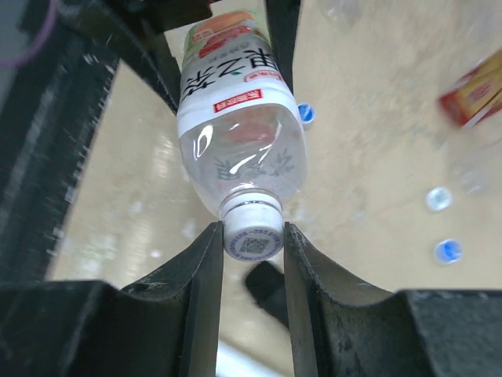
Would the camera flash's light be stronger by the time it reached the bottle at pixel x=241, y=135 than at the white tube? no
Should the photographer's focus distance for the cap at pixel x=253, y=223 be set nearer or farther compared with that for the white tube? farther
